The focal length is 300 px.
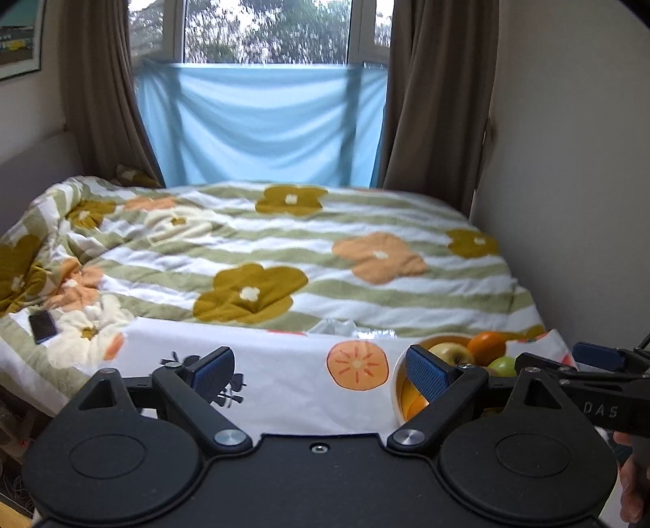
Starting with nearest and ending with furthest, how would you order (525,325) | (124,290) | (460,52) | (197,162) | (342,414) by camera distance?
1. (342,414)
2. (525,325)
3. (124,290)
4. (460,52)
5. (197,162)

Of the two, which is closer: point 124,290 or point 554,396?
point 554,396

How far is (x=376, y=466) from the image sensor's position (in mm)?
54

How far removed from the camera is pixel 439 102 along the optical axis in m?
1.135

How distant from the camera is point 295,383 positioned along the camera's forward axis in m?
0.354

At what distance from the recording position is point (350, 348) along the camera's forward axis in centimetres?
40.4

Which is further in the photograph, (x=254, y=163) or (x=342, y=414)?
(x=254, y=163)

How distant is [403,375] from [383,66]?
147.1 cm

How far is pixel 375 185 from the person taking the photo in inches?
59.93

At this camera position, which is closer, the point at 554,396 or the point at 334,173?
the point at 554,396

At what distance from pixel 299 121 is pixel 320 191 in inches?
18.78

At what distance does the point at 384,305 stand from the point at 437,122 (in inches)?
39.80

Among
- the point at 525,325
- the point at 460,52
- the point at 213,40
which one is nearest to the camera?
the point at 525,325

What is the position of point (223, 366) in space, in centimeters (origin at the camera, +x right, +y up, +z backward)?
(-4.4, -3.9, -13.0)

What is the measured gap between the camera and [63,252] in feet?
2.388

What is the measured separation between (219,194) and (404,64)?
1.015 metres

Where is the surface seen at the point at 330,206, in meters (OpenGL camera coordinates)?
(0.042, 0.288, -1.134)

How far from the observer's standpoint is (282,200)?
1.163 m

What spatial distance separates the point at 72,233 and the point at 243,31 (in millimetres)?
1196

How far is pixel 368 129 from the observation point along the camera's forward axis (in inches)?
55.46

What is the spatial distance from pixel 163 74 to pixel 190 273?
117.0 cm

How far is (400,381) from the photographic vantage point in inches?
13.26

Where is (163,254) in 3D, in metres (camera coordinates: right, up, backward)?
(-0.492, 0.084, -0.864)
